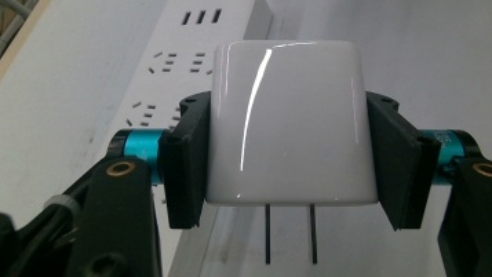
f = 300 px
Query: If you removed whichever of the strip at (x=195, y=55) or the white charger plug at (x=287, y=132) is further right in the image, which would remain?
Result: The strip.
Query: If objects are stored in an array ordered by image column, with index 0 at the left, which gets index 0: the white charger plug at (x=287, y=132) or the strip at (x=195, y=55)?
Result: The strip.
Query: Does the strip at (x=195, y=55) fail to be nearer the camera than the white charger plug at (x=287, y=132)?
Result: Yes.
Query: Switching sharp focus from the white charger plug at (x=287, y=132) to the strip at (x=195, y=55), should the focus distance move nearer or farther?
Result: Farther.
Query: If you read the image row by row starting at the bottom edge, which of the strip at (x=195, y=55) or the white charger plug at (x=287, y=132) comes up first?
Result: The white charger plug.
